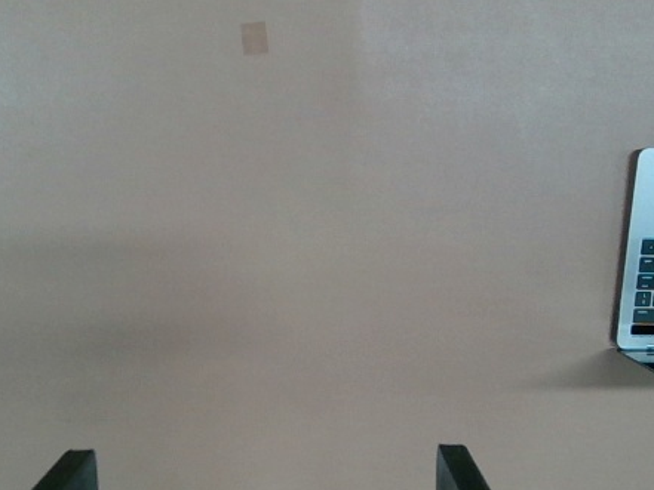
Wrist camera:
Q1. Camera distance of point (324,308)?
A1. Somewhere near 60.3 centimeters.

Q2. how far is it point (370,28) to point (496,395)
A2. Just about 40.5 centimeters.

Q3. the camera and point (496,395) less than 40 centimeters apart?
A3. No

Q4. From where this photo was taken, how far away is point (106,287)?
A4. Maybe 58.9 centimeters.

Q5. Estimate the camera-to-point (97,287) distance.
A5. Point (97,287) sits about 58.9 centimeters away.

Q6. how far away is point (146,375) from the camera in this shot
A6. Looks like 60.8 centimeters.

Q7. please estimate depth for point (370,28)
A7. About 55.4 centimeters.

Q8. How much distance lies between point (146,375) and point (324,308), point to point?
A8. My estimate is 20.4 centimeters.

